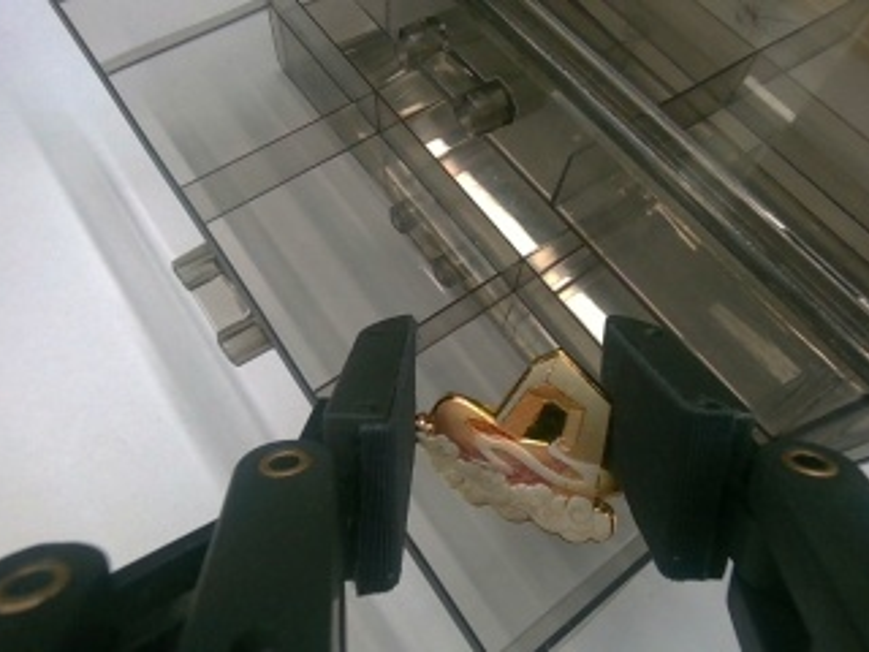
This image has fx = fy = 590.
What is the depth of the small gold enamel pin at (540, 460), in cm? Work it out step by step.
Actual span: about 2.2 cm
Edge pixels: (463, 493), (603, 435)
Span in pixels = sqrt((603 - 463)^2 + (493 - 435)^2) = 152 px
Depth = focal length * actual span / span in pixels = 590 * 2.2 / 152 = 8.5 cm
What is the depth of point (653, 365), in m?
0.079
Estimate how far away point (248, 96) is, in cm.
24.6
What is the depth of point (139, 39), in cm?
25.5
